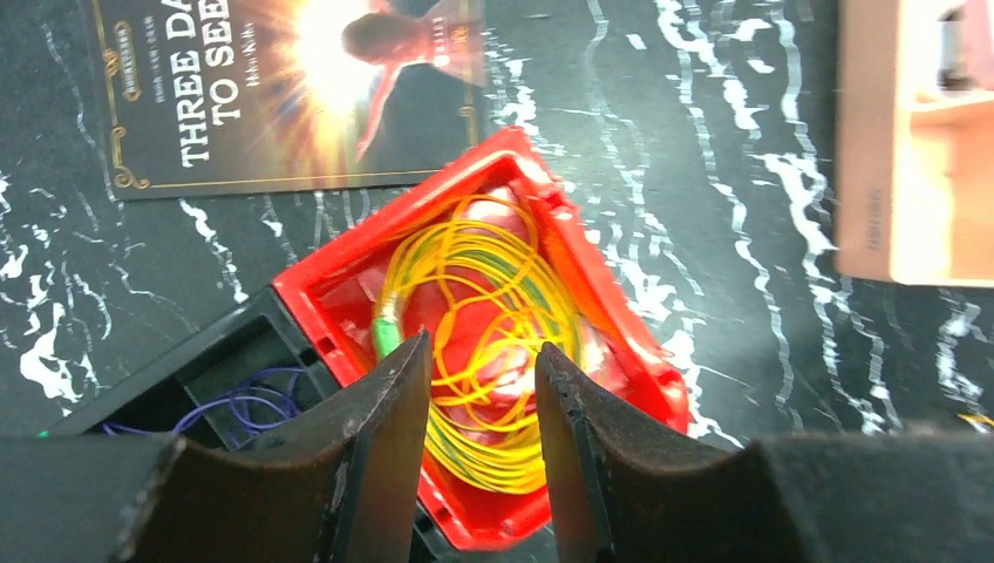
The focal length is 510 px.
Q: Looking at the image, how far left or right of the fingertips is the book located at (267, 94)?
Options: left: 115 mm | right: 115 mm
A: left: 115 mm
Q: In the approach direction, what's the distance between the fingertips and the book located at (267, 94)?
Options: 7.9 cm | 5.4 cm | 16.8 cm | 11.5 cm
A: 16.8 cm
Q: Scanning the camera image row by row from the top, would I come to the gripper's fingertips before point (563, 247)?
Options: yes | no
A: no
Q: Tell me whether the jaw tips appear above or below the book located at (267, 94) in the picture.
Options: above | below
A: below
